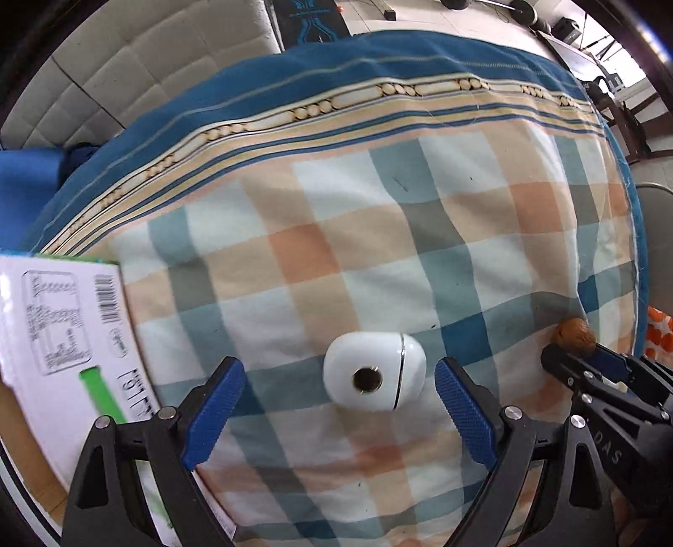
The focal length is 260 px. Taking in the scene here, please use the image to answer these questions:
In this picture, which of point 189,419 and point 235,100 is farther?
point 235,100

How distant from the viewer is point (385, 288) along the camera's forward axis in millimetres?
137

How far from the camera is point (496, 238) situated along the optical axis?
0.132 meters

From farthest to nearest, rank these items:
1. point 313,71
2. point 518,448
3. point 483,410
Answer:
point 313,71 > point 483,410 > point 518,448

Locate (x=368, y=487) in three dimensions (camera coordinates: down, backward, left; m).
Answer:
(0.145, -0.144, -0.021)

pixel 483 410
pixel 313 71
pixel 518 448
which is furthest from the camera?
pixel 313 71

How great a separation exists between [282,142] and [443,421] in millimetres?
198

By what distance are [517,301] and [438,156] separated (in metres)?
0.102

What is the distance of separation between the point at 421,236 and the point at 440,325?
5.1 centimetres

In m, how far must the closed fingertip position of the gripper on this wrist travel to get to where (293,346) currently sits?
0.027

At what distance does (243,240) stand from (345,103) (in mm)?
99

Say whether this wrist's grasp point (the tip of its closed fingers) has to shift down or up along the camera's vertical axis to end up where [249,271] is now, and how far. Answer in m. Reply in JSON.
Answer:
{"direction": "up", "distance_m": 0.043}

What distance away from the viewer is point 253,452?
142mm

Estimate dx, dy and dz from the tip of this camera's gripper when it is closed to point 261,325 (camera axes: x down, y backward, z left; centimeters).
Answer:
(-1.3, -0.9, 4.3)

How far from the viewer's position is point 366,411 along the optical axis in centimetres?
14.3

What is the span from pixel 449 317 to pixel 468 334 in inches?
0.73

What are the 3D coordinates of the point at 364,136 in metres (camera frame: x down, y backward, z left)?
(-0.083, -0.127, -0.015)

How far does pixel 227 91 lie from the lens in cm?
12.1

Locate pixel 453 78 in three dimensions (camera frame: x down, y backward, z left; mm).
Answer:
(-133, -113, -73)

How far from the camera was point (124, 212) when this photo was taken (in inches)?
5.09

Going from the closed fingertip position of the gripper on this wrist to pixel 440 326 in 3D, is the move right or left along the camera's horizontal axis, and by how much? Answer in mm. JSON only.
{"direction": "right", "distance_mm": 58}

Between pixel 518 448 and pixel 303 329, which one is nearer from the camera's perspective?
pixel 518 448

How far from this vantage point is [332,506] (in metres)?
0.144

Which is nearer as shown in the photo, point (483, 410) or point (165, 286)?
point (483, 410)

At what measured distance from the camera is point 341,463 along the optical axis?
14.4cm

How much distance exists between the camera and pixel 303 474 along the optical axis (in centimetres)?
14.3

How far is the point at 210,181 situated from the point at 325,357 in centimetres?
12.1
